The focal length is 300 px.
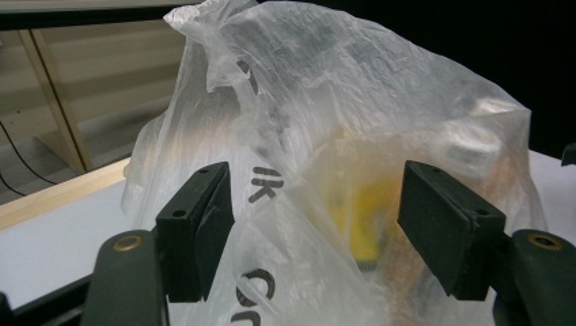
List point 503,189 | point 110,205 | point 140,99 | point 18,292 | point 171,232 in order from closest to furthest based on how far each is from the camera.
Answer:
point 171,232 → point 503,189 → point 18,292 → point 110,205 → point 140,99

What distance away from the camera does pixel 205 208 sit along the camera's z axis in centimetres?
8.4

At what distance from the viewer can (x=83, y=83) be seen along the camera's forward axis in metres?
1.267

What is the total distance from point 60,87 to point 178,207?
4.879ft

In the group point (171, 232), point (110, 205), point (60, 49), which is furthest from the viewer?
point (60, 49)

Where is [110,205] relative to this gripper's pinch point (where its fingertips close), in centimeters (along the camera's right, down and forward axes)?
(-20.3, 4.4, 20.7)

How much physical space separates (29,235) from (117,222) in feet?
0.248

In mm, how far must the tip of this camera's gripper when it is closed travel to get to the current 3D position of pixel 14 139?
1487

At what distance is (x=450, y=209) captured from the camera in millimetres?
80

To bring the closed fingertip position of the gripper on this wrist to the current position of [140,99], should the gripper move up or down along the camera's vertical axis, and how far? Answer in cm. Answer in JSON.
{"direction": "up", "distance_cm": 32.4}

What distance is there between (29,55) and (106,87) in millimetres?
294

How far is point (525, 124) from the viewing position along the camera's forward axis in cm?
17.4

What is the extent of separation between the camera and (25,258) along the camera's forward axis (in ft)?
0.849

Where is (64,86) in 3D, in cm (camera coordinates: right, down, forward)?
(-93.0, -32.0, 121.5)

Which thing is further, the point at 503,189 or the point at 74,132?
the point at 74,132

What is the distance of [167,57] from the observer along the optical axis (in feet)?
4.944

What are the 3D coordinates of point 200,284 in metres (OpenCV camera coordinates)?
(-0.023, 0.031, 0.076)

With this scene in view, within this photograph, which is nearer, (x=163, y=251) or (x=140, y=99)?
(x=163, y=251)

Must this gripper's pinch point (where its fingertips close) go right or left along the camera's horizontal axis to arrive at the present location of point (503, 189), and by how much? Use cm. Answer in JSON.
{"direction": "right", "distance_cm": 11.4}

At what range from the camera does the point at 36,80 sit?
1129 millimetres

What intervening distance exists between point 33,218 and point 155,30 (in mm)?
1359

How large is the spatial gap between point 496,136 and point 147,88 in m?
1.609

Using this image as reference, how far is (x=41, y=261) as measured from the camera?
0.848 feet

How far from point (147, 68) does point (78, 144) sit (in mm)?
480

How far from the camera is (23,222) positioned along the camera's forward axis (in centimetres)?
29.1

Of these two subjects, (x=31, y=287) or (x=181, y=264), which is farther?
(x=31, y=287)

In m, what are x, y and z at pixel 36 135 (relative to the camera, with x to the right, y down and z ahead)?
(-1.030, -0.115, 1.194)
